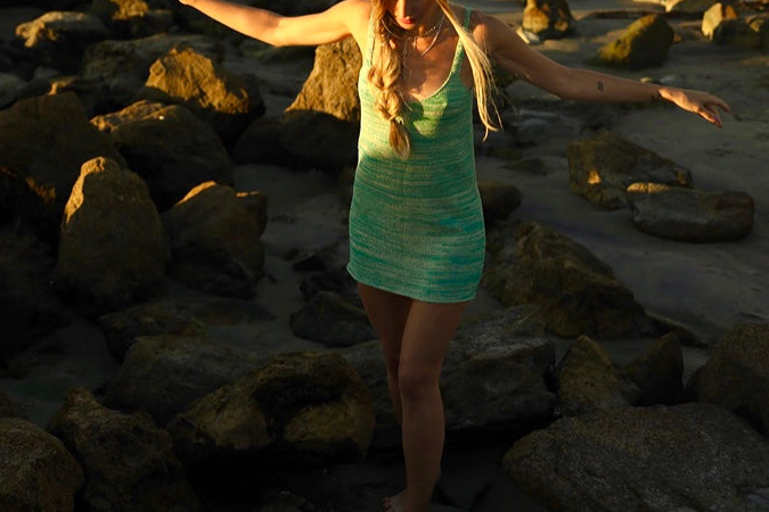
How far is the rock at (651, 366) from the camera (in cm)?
537.1
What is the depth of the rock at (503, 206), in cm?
768.9
